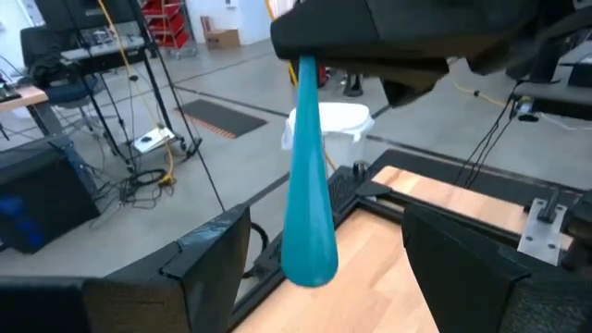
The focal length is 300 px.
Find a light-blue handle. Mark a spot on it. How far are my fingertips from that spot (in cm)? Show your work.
Where the fingertips would meet: at (326, 221), depth ≈ 11.0 cm
Light-blue handle: at (309, 244), depth ≈ 10.0 cm
Ahead = object depth − fingertip depth = 10.0 − 11.0 = -1.0 cm
Right of the fingertips ≈ -0.6 cm
Down from the fingertips ≈ 0.6 cm
Distance = √(ahead² + right² + down²) = √((-1.0)² + (-0.6)² + 0.6²) = 1.3 cm
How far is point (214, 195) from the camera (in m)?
2.21
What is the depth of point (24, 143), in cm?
195.1
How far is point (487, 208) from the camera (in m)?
0.58
